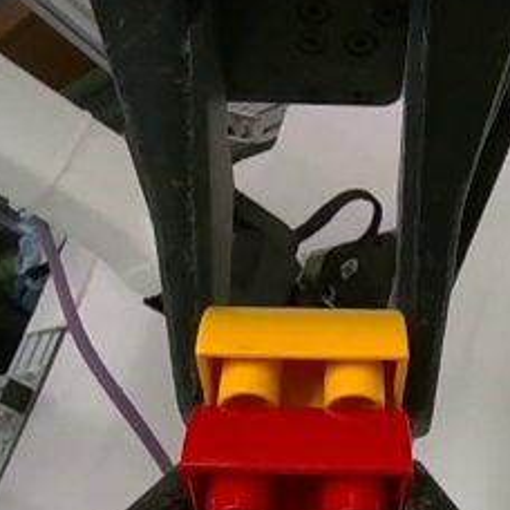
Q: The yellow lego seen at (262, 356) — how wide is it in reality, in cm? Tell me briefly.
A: roughly 1.4 cm
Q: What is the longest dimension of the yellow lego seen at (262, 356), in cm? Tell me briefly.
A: close to 3.0 cm
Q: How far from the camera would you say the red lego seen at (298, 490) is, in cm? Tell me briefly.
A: Depth: 12.5 cm.
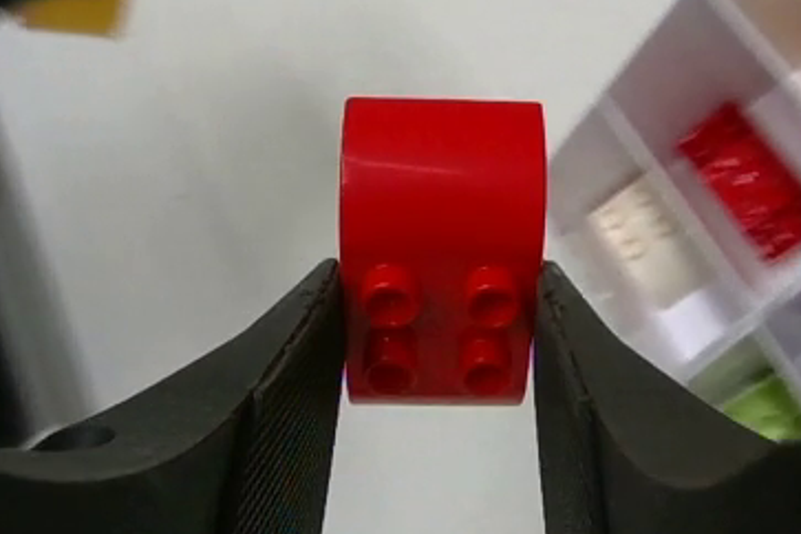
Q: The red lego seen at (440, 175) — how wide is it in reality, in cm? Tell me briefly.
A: roughly 3.1 cm
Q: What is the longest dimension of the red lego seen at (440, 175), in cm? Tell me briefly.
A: close to 5.1 cm
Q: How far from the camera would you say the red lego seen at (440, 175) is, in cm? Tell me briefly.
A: Depth: 13.1 cm.
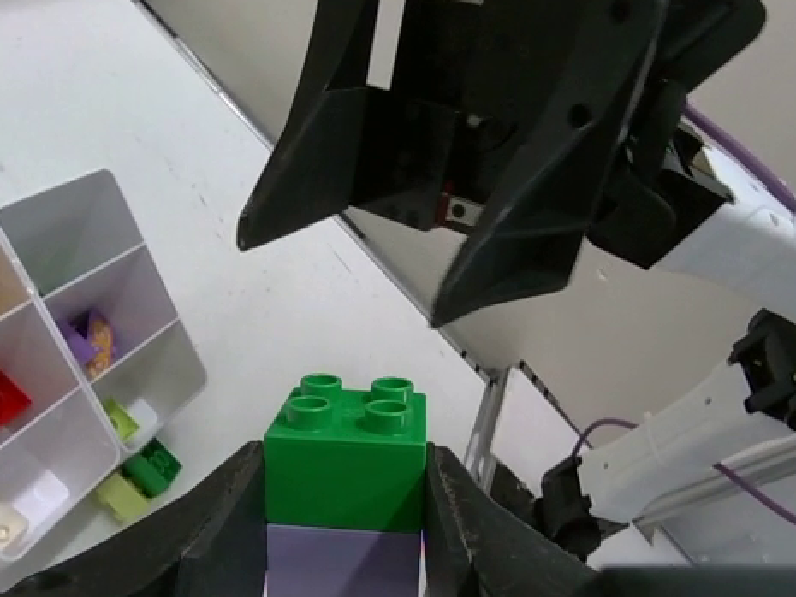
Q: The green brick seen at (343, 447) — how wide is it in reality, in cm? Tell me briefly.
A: roughly 3.1 cm
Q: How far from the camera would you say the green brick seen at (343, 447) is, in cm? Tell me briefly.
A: Depth: 12.8 cm.
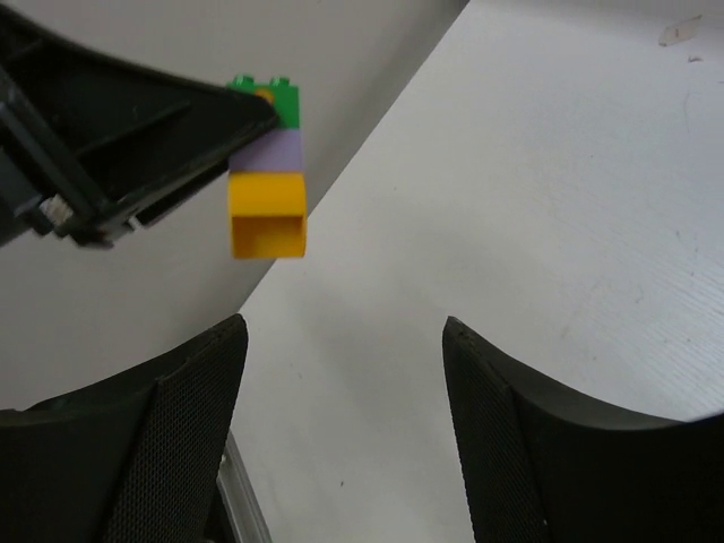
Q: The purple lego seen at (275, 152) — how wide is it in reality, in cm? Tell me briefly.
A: roughly 1.6 cm
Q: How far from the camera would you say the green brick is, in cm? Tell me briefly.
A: Depth: 19.6 cm.
